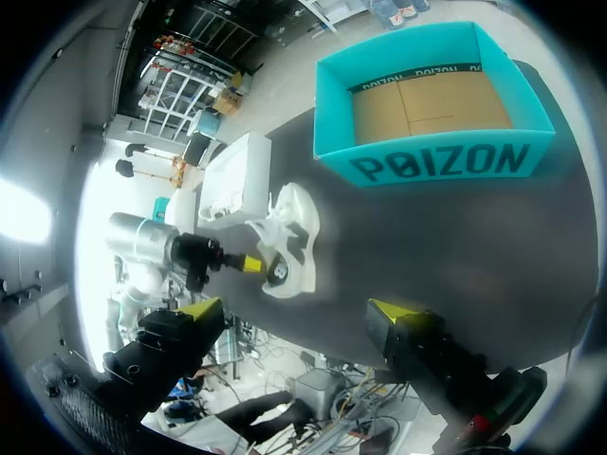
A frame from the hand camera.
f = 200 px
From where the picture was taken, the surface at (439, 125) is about 30 centimeters away.
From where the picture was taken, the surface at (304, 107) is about 170 centimeters away.
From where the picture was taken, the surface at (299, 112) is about 175 centimeters away.
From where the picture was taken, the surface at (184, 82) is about 221 centimeters away.
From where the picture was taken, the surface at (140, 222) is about 33 centimeters away.
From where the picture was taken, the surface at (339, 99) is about 39 centimeters away.
